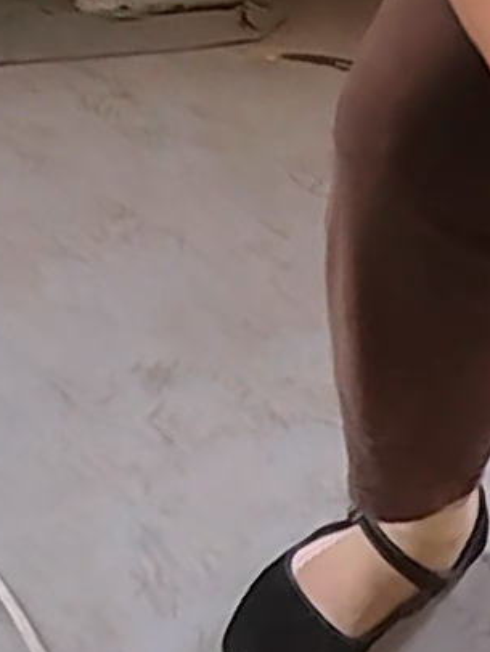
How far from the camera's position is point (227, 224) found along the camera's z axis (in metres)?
1.19

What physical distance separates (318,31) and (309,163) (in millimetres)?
623

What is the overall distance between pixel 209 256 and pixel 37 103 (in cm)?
45.0

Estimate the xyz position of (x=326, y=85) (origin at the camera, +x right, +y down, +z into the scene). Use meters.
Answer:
(0.134, -0.398, 1.518)

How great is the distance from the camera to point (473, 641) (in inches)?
30.15

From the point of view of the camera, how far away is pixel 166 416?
90.1cm

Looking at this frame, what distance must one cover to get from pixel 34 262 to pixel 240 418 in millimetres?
319

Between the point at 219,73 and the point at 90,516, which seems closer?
the point at 90,516

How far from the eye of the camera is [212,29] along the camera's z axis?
64.64 inches

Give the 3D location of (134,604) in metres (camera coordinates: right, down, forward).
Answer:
(-0.090, 0.223, 0.739)

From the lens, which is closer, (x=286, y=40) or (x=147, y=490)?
(x=147, y=490)

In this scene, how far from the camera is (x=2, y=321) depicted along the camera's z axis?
0.96 m

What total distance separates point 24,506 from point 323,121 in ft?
2.73

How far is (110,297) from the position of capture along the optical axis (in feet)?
3.39

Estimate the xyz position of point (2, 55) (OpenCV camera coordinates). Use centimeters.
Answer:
(-39.4, -44.1, 144.4)

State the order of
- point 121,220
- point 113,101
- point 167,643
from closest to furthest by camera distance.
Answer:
point 167,643
point 121,220
point 113,101

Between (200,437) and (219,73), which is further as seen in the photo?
(219,73)

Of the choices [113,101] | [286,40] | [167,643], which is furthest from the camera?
[286,40]

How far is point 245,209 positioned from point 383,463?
0.67 metres

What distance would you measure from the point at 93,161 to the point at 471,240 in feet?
2.82

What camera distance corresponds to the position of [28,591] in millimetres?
721

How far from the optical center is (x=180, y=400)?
920 millimetres

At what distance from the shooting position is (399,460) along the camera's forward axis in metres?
0.60
